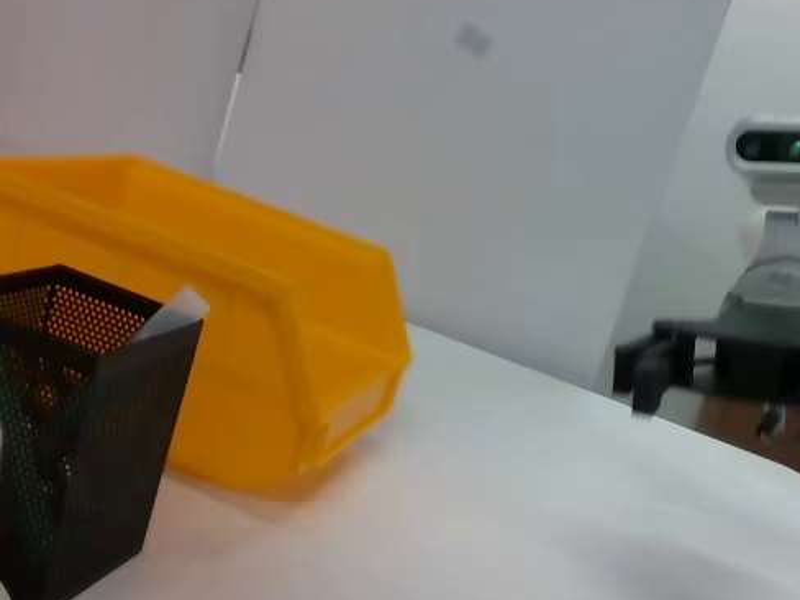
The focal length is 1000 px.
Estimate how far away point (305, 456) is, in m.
0.490
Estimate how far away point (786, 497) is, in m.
0.760
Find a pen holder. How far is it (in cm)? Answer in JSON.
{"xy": [74, 446], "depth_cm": 35.5}
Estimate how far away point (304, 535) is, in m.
0.489
